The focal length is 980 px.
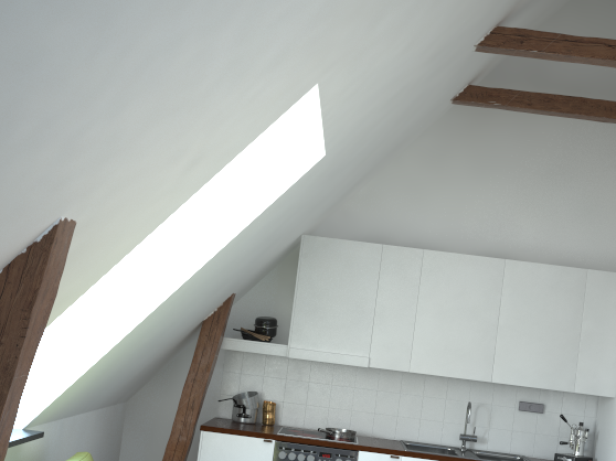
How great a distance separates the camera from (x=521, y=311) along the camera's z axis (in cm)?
707

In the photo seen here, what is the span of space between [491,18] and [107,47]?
390 cm

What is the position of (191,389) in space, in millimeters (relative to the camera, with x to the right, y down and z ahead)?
(-831, 1138, 6940)

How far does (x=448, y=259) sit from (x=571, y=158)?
54.6 inches

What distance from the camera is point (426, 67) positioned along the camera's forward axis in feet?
17.6

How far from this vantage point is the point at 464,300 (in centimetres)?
709

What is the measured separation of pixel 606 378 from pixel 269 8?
5134mm

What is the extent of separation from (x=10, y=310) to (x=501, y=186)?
17.9 feet

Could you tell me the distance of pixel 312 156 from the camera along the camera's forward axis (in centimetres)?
522

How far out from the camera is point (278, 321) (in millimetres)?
7593

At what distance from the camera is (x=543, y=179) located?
7.64 meters

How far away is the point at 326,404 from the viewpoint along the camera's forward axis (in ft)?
24.6

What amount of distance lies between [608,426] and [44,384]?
4111 mm

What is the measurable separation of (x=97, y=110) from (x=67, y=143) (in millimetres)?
113

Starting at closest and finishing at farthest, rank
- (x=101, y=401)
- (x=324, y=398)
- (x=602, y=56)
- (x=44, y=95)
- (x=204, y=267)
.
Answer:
(x=44, y=95)
(x=204, y=267)
(x=602, y=56)
(x=101, y=401)
(x=324, y=398)

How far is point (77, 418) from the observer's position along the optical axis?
6187mm

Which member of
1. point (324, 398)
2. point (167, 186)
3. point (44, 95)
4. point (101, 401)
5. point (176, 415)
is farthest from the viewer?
point (324, 398)

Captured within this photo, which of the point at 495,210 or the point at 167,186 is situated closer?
the point at 167,186

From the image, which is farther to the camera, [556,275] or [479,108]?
[479,108]

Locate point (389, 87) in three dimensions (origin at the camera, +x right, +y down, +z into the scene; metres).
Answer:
(0.41, -0.72, 5.01)

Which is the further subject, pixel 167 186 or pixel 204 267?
pixel 204 267

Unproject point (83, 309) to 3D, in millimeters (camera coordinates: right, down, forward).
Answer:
(-1186, 418, 5173)

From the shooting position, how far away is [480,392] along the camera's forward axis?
7.46 meters
